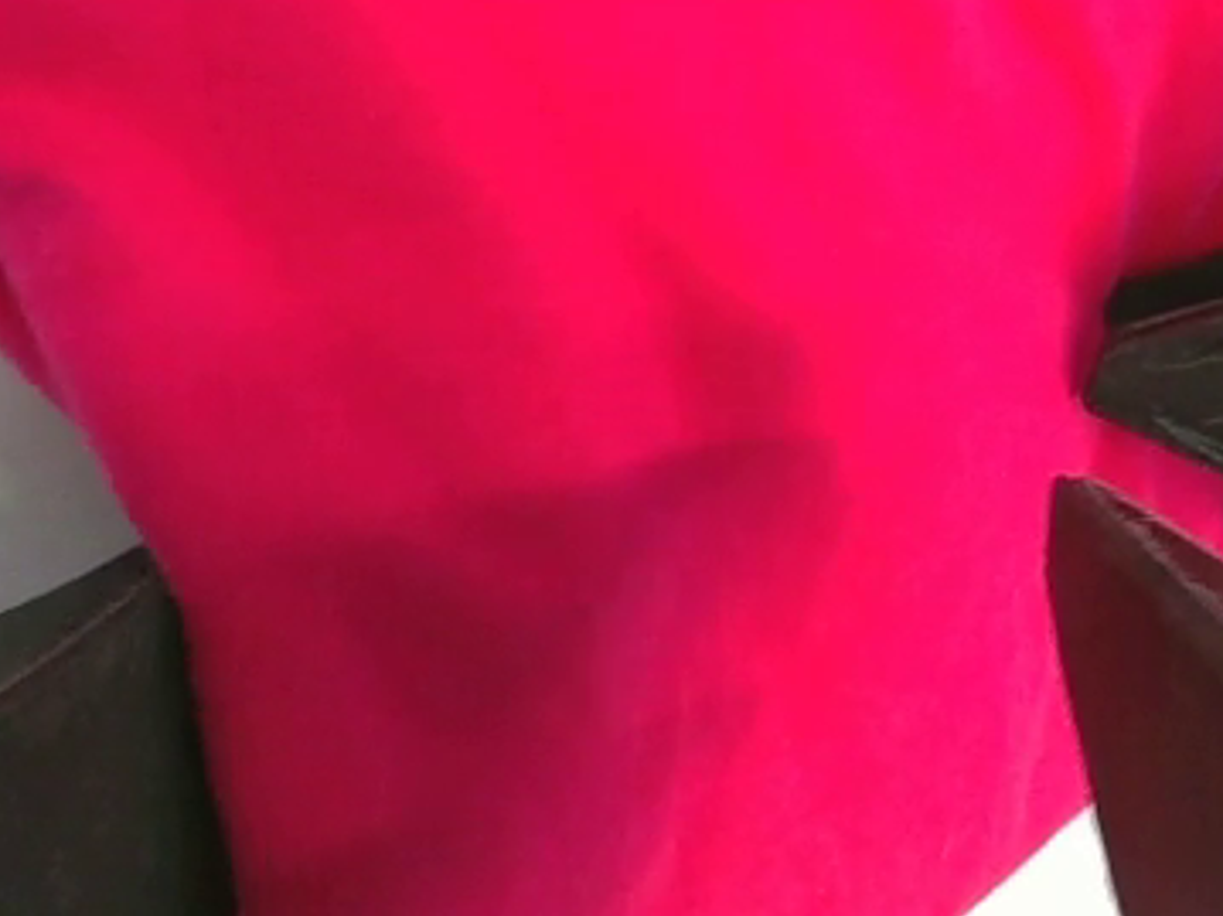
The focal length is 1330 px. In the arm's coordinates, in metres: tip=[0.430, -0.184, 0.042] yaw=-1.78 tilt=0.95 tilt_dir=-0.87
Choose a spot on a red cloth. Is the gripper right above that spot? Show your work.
Red cloth: pixel (550, 62)
Going straight down, the gripper lands at: (660, 499)
Gap right in the image ≈ -0.014 m
Gap up in the image ≈ 0.049 m
Image right, in the arm's axes = (cos(yaw), sin(yaw)) = (cos(-1.78), sin(-1.78)) = (-0.208, -0.978)
Image up, in the arm's axes = (-sin(yaw), cos(yaw)) = (0.978, -0.208)
Move = gap right × image right + gap up × image up = -0.014 × (-0.208, -0.978) + 0.049 × (0.978, -0.208) = (0.051, 0.003) m
Target = tip + move = (0.430, -0.184) + (0.051, 0.003) = (0.481, -0.181) m
Distance to move = √(0.051² + 0.003²) = 0.051 m
Lined up (within 0.02 m)? 0.051 ≥ 0.02, so no
